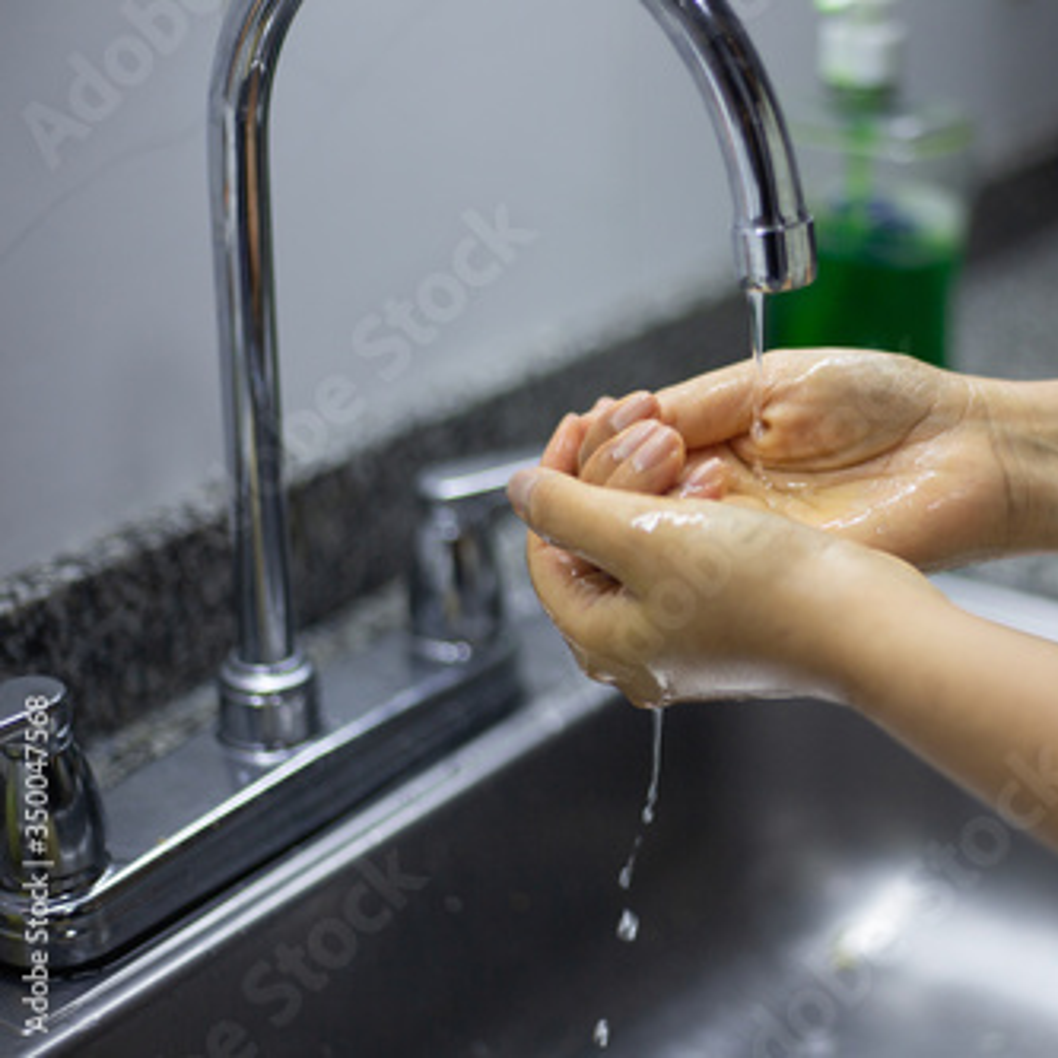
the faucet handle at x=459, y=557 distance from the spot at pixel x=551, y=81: 0.21 m.
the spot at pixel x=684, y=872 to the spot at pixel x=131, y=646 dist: 0.21 m.
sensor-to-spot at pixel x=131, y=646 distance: 0.86 m.
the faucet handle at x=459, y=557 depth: 0.89 m.
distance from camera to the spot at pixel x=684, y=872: 0.94 m.
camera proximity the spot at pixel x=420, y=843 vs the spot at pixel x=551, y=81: The spot at pixel x=420, y=843.
